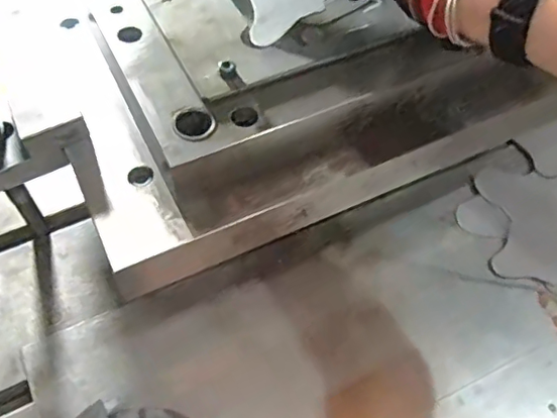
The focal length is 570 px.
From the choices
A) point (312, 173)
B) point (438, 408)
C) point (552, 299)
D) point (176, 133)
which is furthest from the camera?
point (552, 299)

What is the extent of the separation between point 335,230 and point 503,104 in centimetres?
19.2

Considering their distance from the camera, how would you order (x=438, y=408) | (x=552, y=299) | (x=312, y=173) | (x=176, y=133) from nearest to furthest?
(x=176, y=133)
(x=312, y=173)
(x=438, y=408)
(x=552, y=299)

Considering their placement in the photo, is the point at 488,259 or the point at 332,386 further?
the point at 488,259

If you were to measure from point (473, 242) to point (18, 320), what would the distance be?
0.448 m

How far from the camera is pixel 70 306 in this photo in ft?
1.723

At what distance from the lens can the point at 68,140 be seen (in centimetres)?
44.8

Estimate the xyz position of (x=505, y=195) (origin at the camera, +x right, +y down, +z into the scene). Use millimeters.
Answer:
(237, -14, 607)

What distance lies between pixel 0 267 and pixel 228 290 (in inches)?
8.98

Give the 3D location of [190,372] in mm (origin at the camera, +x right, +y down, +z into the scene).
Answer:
(-78, 142, 494)

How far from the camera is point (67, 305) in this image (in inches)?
20.71

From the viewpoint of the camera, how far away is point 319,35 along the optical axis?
1.494ft

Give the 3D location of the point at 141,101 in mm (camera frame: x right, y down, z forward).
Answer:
(-101, -79, 413)

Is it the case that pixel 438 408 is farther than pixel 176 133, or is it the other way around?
pixel 438 408

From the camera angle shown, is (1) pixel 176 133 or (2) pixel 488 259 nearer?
(1) pixel 176 133

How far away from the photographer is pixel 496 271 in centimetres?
56.6

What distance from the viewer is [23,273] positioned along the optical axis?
0.545 m

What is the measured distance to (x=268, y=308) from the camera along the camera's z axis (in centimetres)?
52.5

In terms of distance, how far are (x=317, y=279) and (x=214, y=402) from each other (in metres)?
0.146

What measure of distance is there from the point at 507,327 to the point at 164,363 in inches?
12.41

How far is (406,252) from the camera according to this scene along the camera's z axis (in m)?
0.572

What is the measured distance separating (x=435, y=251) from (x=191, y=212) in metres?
0.274

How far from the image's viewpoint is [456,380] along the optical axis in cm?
51.0
